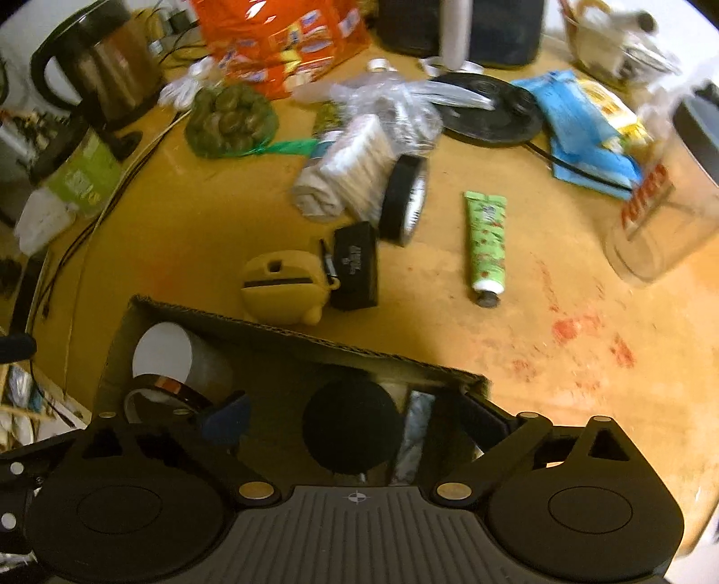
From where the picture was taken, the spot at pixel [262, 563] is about 1.5 inches away.
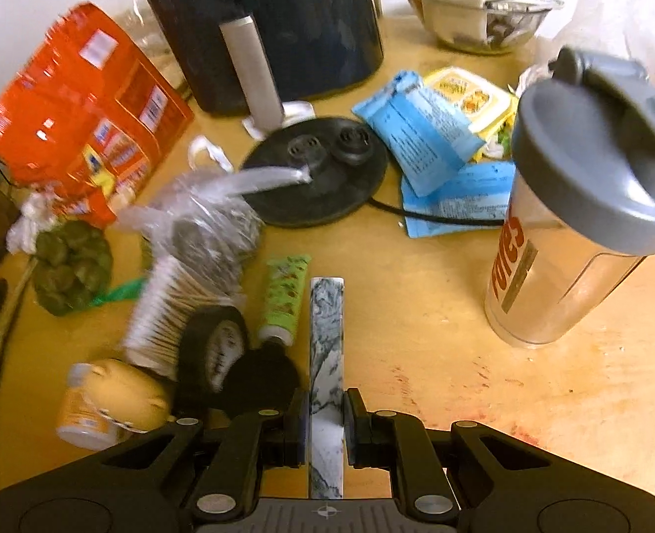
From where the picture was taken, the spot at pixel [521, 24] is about 14.3 inches away.
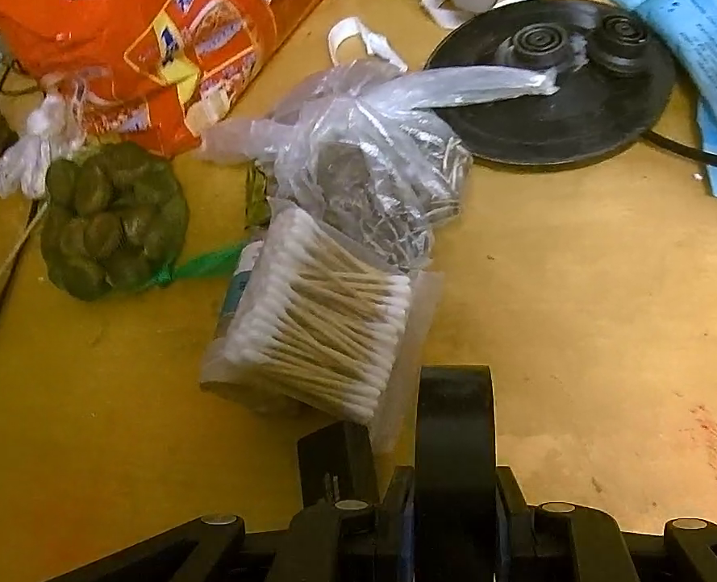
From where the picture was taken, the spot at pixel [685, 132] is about 11.2 inches away.
